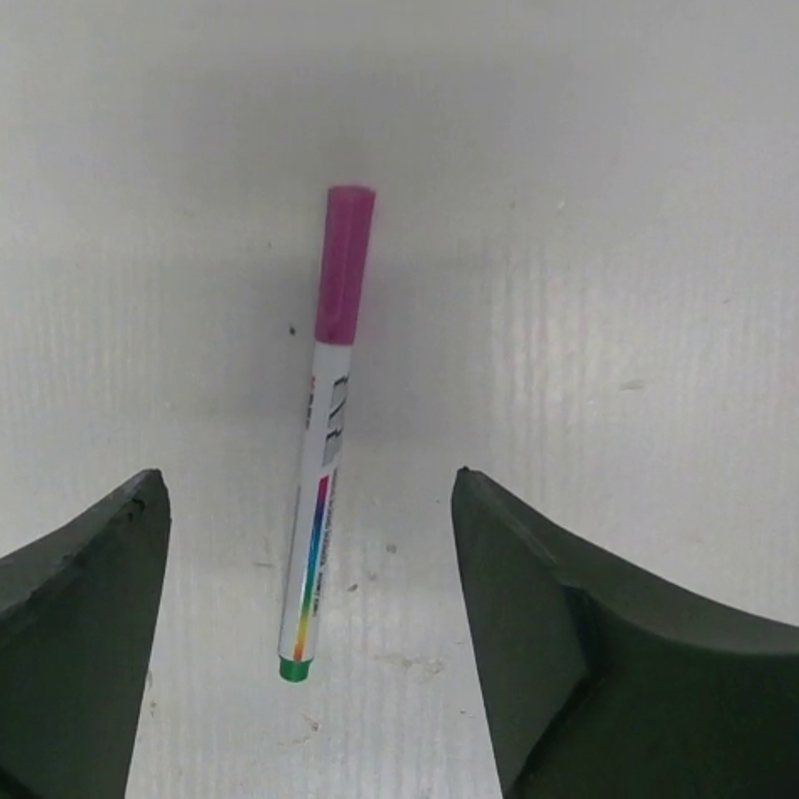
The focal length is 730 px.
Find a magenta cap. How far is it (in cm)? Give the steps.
Position in the image: (344, 268)
Opposite edges: (337, 342), (352, 186)
Apparent size = √((352 − 337)² + (342 − 186)²) = 157 px
Physical size ≈ 4.3 cm
Depth = focal length × physical size ÷ apparent size = 730 × 4.3 ÷ 157 = 20.0 cm
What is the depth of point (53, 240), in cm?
21.3
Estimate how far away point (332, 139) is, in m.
0.201
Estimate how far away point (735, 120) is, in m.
0.191
